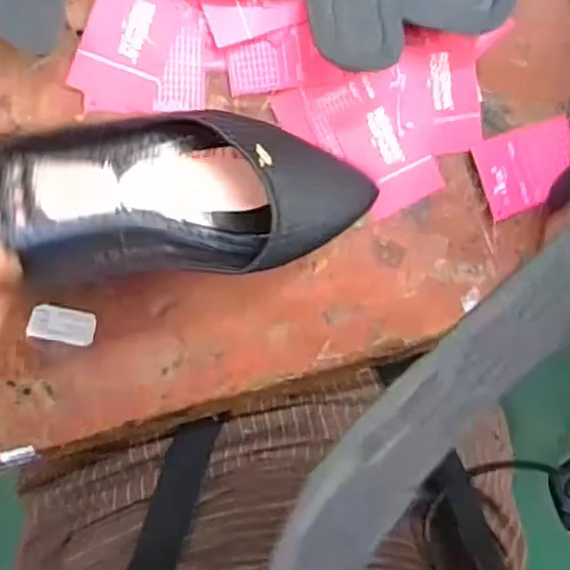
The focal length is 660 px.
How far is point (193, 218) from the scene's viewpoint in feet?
1.267

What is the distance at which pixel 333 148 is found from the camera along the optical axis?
42.2cm

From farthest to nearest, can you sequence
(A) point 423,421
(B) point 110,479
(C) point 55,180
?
(B) point 110,479, (C) point 55,180, (A) point 423,421

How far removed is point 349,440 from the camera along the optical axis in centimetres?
20.2

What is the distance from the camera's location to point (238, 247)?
38.9 centimetres

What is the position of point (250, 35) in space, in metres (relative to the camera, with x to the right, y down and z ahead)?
(-0.022, -0.158, 0.395)

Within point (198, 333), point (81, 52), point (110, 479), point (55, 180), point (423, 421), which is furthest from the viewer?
point (110, 479)

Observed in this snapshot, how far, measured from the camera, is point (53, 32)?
0.380 meters

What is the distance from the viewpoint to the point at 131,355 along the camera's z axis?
0.424 meters

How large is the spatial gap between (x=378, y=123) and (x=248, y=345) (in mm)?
166

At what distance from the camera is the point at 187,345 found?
42.8 centimetres

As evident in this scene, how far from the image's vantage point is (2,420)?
414 millimetres

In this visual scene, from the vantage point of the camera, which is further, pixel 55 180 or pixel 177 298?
pixel 177 298

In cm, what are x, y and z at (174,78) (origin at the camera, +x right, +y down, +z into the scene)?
(-7.1, -13.2, 40.0)

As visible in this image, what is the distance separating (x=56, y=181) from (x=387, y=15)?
217mm

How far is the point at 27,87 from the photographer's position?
387mm

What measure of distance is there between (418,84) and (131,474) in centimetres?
33.9

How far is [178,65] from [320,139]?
0.335 feet

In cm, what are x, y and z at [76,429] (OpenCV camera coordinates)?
(-13.2, 8.7, 42.9)

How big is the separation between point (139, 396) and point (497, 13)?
0.327m

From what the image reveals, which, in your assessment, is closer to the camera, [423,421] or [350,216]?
[423,421]

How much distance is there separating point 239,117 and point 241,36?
0.051 meters
